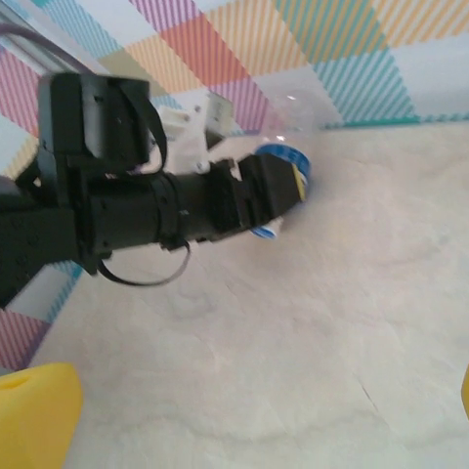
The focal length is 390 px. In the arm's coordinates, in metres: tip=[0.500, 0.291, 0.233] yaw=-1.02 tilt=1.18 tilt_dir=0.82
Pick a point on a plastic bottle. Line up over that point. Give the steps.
Plastic bottle: pixel (289, 131)
Going straight down, the gripper lands at: (454, 465)
Gap right in the image ~ -0.096 m
Gap up in the image ~ 0.379 m
Image right, in the arm's axes = (cos(yaw), sin(yaw)) = (cos(-1.02), sin(-1.02)) = (0.523, -0.852)
Image up, in the arm's axes = (-sin(yaw), cos(yaw)) = (0.852, 0.523)
Move = gap right * image right + gap up * image up = -0.096 * (0.523, -0.852) + 0.379 * (0.852, 0.523) = (0.273, 0.280) m
New position = tip + move = (0.500, 0.291) + (0.273, 0.280) = (0.773, 0.571) m
Distance to move = sqrt(0.273**2 + 0.280**2) = 0.391 m
Lined up before the move (within 0.02 m)? 0.391 >= 0.02, so no
